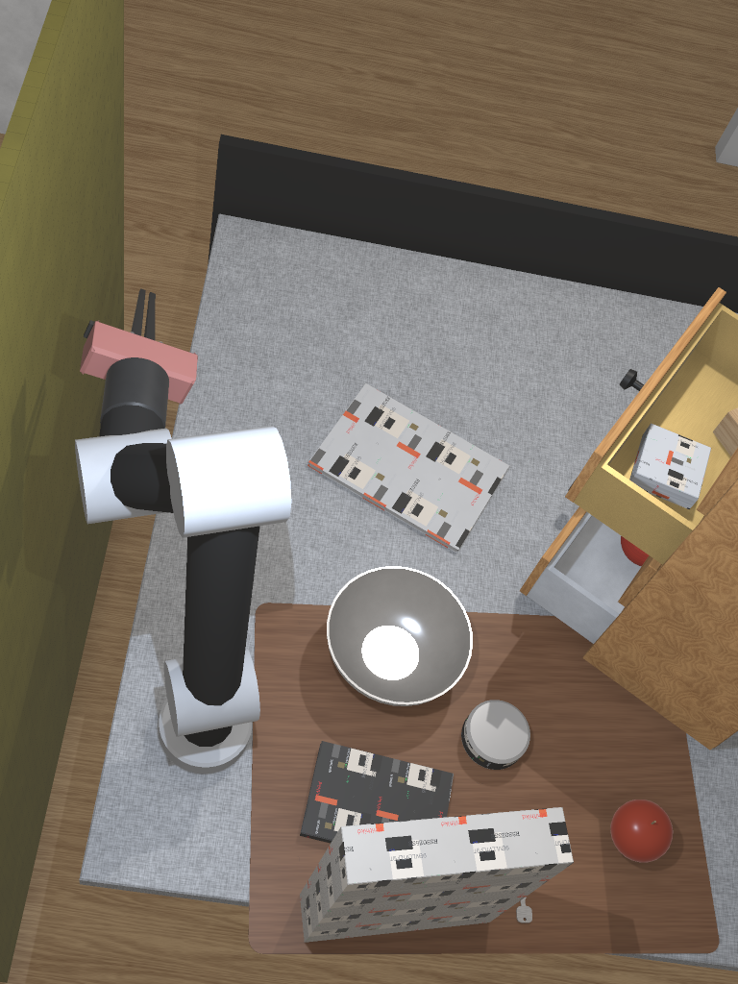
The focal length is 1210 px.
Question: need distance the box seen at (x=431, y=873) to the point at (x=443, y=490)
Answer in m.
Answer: 0.69 m

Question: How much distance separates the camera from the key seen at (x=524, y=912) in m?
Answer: 1.48 m

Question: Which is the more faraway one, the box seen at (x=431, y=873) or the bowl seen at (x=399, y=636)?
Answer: The bowl

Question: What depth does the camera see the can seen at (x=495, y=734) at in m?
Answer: 1.55 m

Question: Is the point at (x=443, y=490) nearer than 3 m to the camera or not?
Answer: Yes

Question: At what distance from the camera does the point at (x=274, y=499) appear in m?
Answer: 1.06 m

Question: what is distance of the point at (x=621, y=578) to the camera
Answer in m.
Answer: 1.72 m

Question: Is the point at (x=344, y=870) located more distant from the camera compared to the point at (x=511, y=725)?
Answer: No

